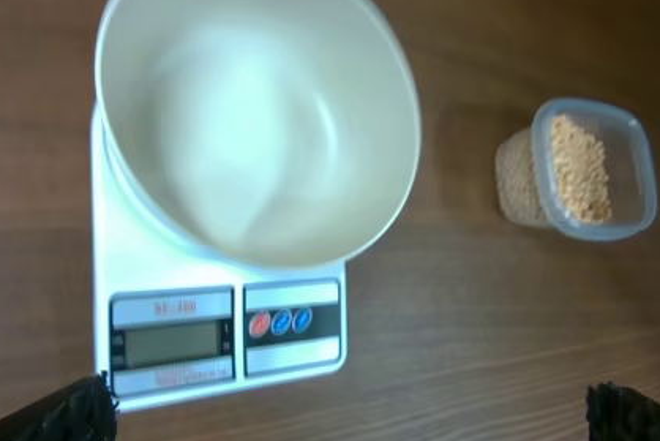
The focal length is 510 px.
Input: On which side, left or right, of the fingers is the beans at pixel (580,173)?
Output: right
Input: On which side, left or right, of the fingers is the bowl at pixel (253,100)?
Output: left
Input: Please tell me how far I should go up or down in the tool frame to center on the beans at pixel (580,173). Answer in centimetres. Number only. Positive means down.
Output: 8.8
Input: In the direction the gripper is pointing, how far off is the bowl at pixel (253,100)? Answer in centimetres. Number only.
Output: 23.5
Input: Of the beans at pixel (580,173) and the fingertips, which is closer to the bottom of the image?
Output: the fingertips
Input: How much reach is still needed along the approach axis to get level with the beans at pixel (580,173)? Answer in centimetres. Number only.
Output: 36.8
